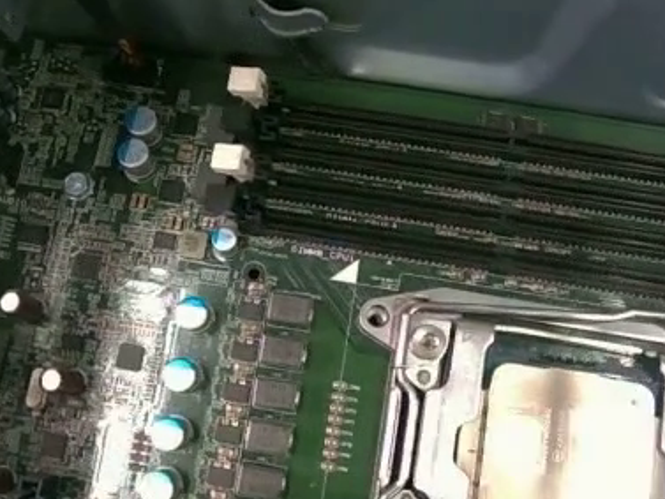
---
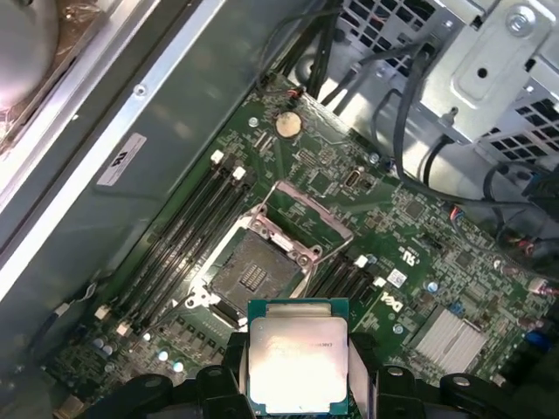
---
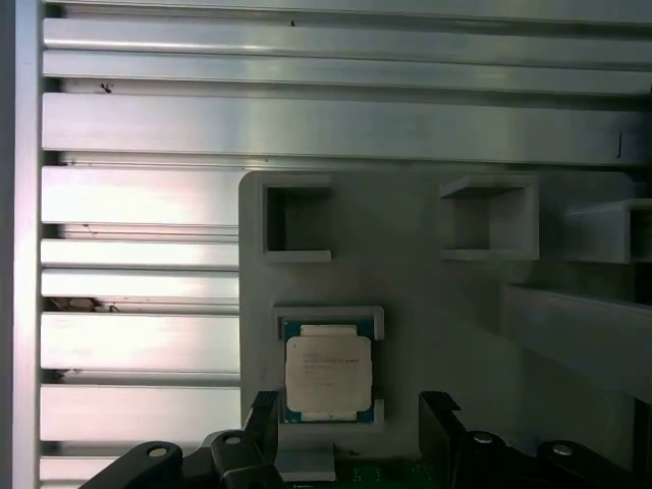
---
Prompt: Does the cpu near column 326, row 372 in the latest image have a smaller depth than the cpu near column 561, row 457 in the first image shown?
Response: nope

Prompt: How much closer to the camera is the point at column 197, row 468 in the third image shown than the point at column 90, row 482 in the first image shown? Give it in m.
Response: 0.066 metres

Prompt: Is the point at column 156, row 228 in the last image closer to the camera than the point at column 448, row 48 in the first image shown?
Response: nope

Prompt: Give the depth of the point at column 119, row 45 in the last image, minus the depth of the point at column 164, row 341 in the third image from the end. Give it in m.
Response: 0.041 metres

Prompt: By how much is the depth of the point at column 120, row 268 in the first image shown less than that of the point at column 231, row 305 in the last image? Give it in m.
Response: 0.040 metres

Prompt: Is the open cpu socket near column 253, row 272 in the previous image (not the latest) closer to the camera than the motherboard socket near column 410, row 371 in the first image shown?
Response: nope

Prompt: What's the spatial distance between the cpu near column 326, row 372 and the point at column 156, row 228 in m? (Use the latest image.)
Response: 0.119 metres

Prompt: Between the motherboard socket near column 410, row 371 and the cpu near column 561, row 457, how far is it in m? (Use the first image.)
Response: 0.040 metres

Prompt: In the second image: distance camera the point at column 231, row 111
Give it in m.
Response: 0.272 metres

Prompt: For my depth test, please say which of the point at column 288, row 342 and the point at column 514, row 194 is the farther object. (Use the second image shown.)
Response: the point at column 514, row 194

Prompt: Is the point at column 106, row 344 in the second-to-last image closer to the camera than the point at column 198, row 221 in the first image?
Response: nope

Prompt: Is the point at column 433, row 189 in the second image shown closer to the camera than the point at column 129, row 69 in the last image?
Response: nope

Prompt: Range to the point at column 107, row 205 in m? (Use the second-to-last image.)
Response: 0.186 metres

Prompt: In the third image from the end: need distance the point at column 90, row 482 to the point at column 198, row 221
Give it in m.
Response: 0.071 metres

